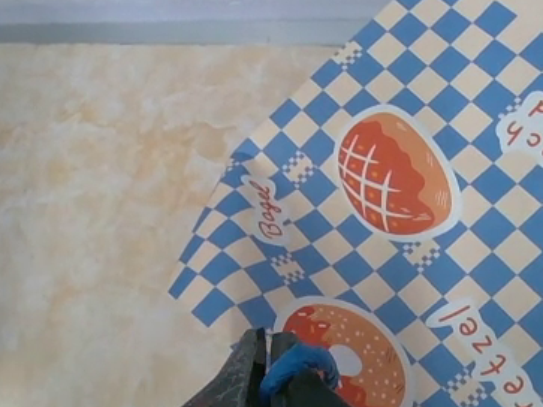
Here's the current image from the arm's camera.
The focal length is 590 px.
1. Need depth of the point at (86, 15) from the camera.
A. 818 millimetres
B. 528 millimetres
B. 528 millimetres
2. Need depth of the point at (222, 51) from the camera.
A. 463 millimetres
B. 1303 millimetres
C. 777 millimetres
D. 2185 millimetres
A. 463 millimetres
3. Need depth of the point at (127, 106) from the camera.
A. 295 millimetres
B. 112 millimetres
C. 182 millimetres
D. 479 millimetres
D. 479 millimetres
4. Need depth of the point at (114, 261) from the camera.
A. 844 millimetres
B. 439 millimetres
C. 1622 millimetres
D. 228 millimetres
B. 439 millimetres
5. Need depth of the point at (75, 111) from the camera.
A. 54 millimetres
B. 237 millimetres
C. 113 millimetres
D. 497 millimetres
D. 497 millimetres
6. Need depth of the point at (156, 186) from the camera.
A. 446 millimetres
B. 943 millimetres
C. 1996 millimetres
A. 446 millimetres
